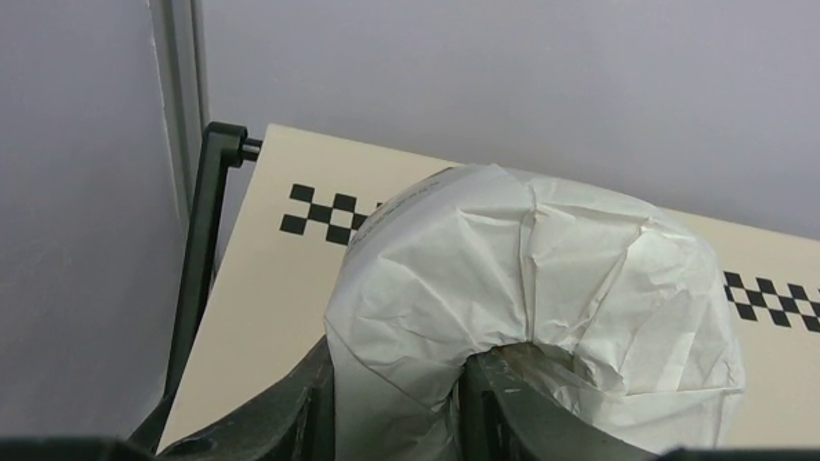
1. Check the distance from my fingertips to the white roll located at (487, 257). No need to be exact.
The gap is 2 in.
